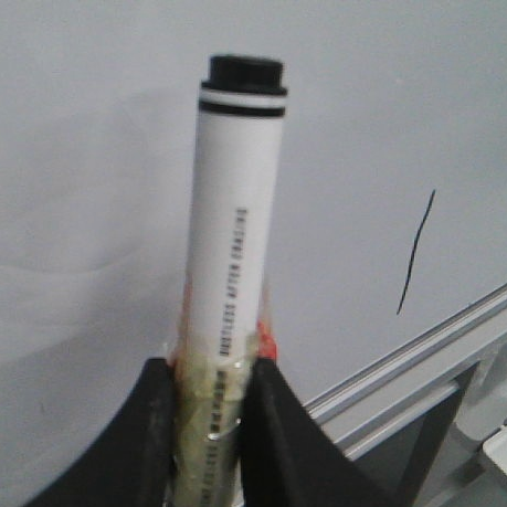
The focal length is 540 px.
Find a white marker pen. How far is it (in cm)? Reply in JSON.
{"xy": [241, 98], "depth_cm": 8.7}
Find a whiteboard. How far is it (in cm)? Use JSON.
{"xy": [25, 146], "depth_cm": 11.5}
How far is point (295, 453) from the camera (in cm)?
7.9
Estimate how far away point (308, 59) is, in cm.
14.0
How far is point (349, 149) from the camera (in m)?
0.170
